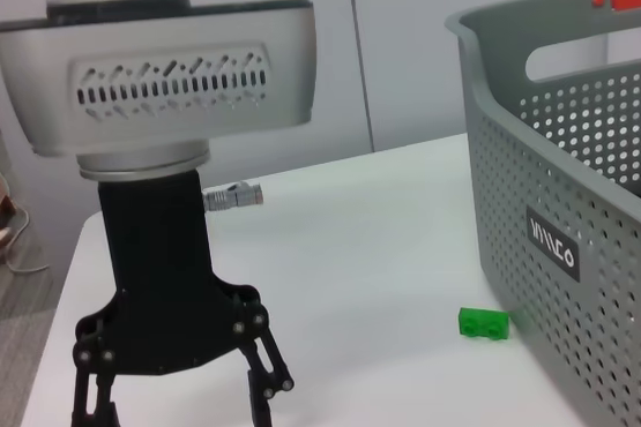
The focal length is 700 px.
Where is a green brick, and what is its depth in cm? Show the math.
Position in the image: (483, 323)
Edge pixels: (458, 321), (508, 326)
Span in the image = √((508 - 458)² + (326 - 321)²) = 50 px
Real span ≈ 3.1 cm
Depth = focal length · real span / span in the image = 700 · 3.1 / 50 = 43.4 cm
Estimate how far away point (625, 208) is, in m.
0.274
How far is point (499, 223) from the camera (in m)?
0.436
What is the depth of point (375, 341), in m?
0.471
